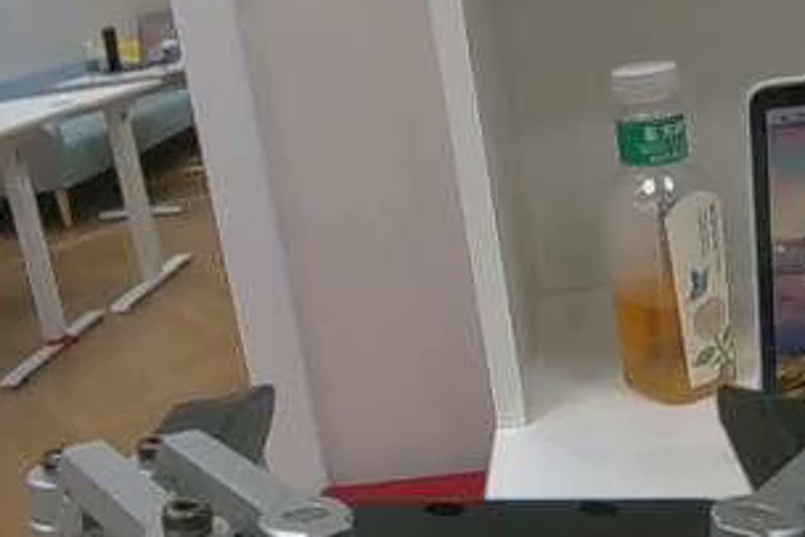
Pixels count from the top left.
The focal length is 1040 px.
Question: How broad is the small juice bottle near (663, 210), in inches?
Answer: 2.6 inches

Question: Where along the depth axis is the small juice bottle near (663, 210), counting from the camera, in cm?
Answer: 58.9 centimeters

